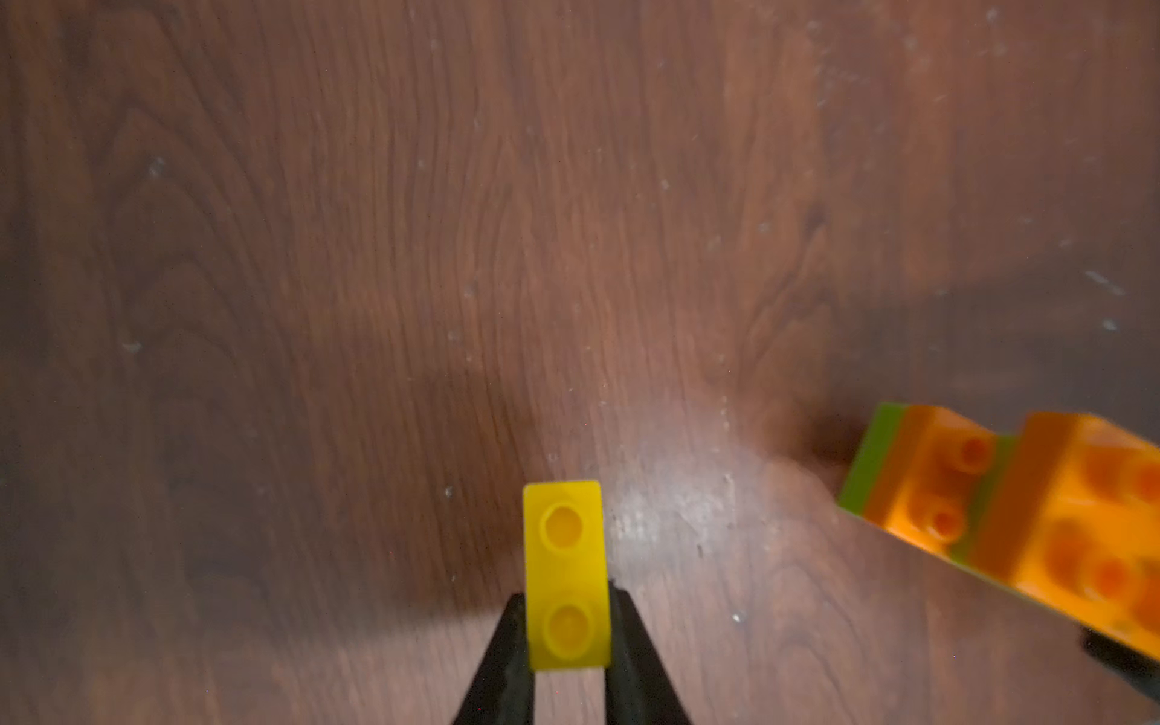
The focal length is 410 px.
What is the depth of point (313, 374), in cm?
11.2
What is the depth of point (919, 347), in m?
0.141
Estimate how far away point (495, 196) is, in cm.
11.7
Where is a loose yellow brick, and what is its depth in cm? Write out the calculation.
Position in the image: (564, 551)
Edges: (525, 578), (607, 573)
Apparent size = √((607 − 525)² + (578 − 573)²) = 82 px
Real size ≈ 1.5 cm
Depth = focal length × real size / apparent size = 410 × 1.5 / 82 = 7.5 cm
